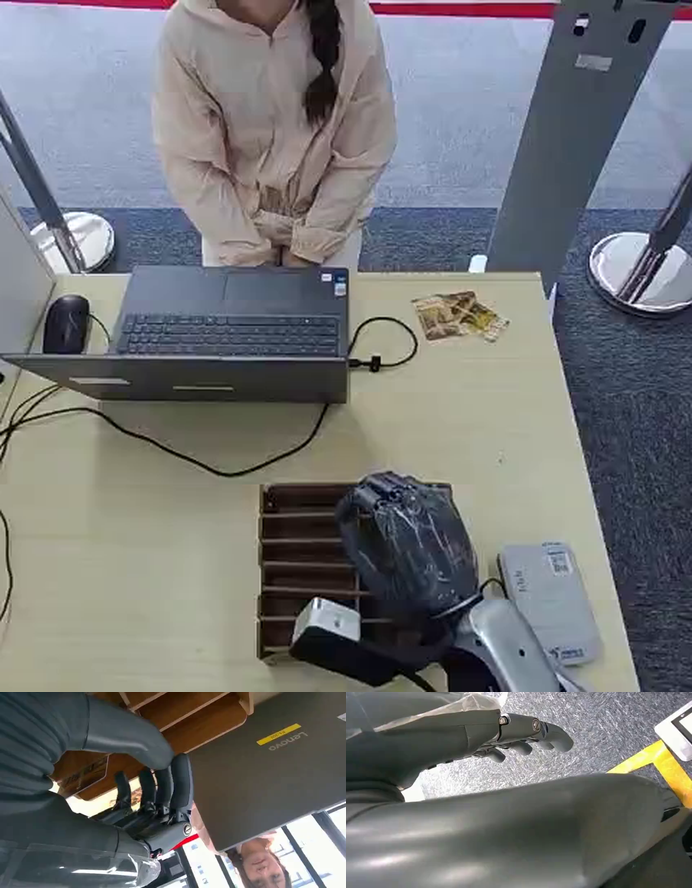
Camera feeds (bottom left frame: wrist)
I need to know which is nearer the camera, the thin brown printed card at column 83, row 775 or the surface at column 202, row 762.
thin brown printed card at column 83, row 775

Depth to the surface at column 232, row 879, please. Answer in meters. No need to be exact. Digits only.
2.95

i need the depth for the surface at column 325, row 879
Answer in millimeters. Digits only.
2571

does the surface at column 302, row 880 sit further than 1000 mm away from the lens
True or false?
True

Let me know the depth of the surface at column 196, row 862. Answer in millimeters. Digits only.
3244

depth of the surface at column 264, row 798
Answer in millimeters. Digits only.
243

